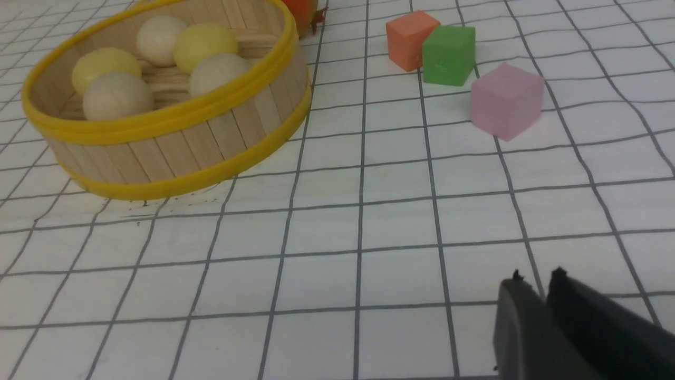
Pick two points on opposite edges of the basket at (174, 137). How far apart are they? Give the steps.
Actual size ≈ 20.1 cm
Edge pixels: (36, 130), (305, 62)
Size in pixels = √((305 − 36)² + (130 − 62)²) = 277 px
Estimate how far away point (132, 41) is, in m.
0.453
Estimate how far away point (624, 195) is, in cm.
28.2
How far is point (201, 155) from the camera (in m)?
0.331
